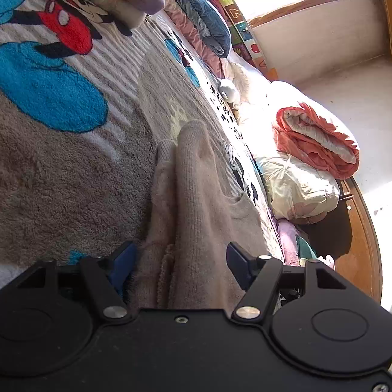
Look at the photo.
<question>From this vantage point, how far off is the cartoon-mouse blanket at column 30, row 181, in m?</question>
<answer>0.096 metres</answer>
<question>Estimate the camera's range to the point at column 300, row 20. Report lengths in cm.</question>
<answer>123.0 centimetres</answer>
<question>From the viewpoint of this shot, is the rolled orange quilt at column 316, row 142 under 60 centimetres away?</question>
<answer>No</answer>
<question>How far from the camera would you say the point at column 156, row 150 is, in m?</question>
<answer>0.235 metres</answer>
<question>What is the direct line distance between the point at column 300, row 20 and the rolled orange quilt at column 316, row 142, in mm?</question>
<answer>1195 millimetres</answer>
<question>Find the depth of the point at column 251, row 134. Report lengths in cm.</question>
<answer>104.7 centimetres</answer>
